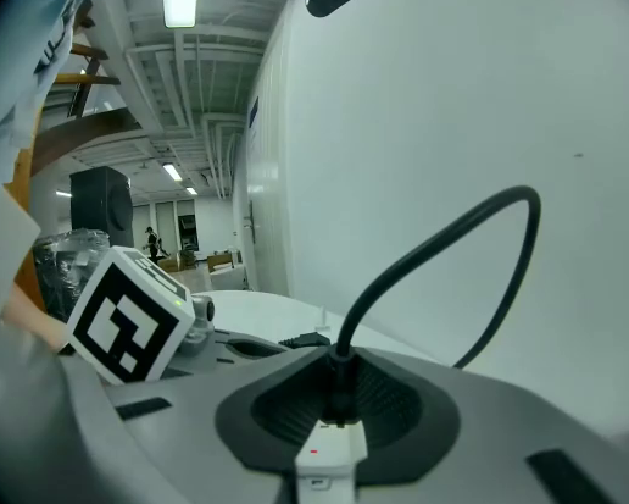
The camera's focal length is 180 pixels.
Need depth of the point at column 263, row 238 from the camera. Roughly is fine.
roughly 100 centimeters
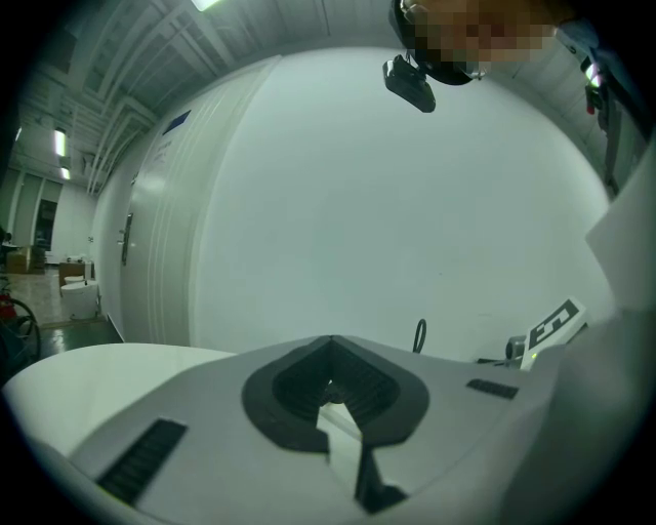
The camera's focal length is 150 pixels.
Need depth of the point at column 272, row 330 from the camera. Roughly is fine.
roughly 36 centimeters
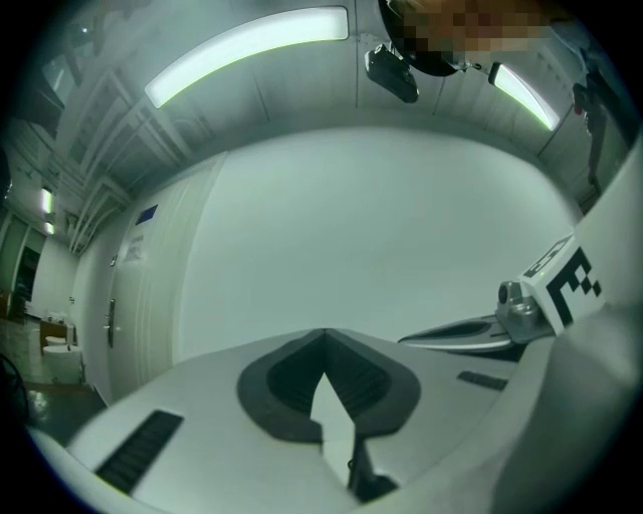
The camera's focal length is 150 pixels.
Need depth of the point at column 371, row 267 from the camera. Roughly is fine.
roughly 42 centimeters
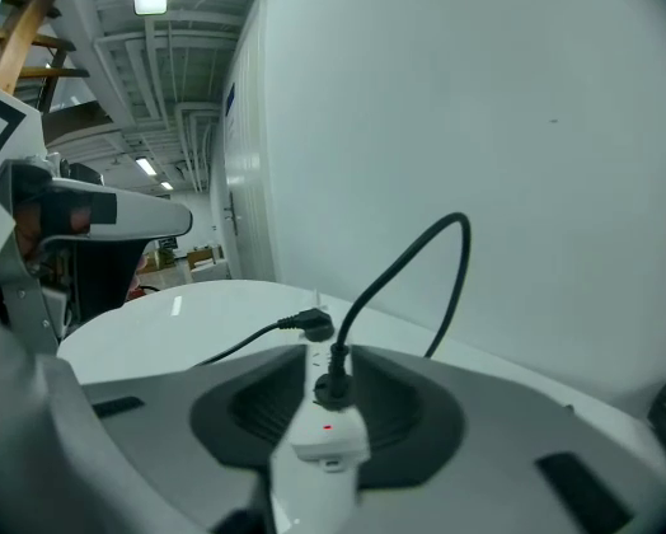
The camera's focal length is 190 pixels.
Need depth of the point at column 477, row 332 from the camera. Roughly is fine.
roughly 20 centimeters
